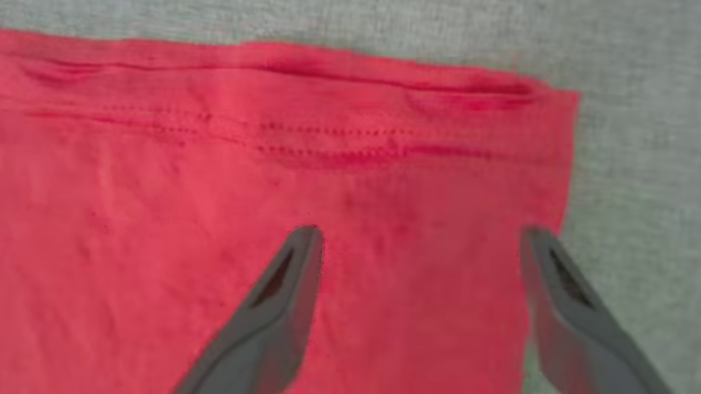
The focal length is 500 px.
From where the picture was taken, point 7,189 is about 17.8 cm away.
From the lens, point 527,161 is about 14.1 cm away.
The segment joining point 7,189 and point 527,161 has a length of 16.9 cm.
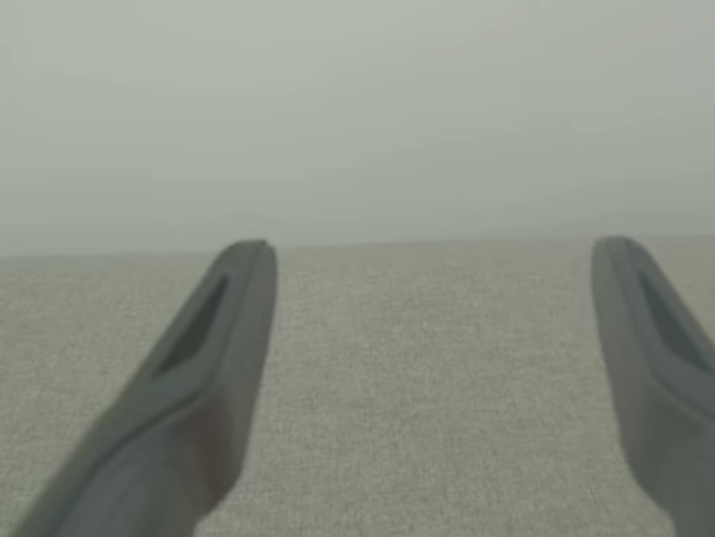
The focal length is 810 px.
From where the picture was taken, point 506,531 is about 29.5 cm away.
From the lens, point 97,192 is about 71.4 cm away.
The segment joining point 97,192 and point 462,267 has a length of 37.3 cm.
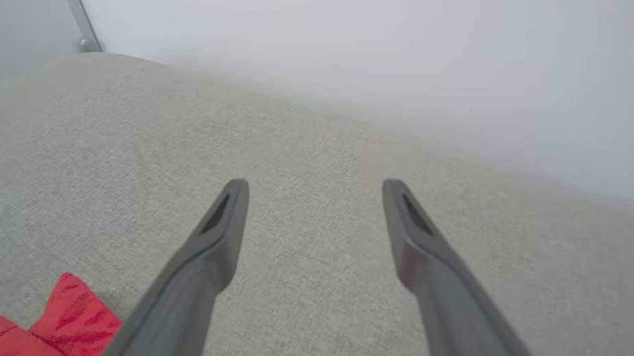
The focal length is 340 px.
From where the picture was taken, point 511,247 is about 30.2 cm away.
From the lens, point 192,110 is about 44.2 cm away.
The segment joining point 511,247 and point 363,220 has a length of 13.3 cm.
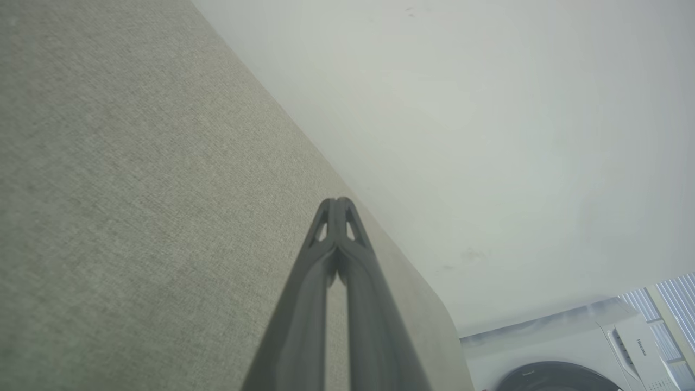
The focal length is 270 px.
From where the picture was taken, point 243,195 is about 23.6 cm away.
From the lens, point 263,284 is about 21.1 cm away.
The segment joining point 85,139 and point 600,30 has a length of 81.9 cm.
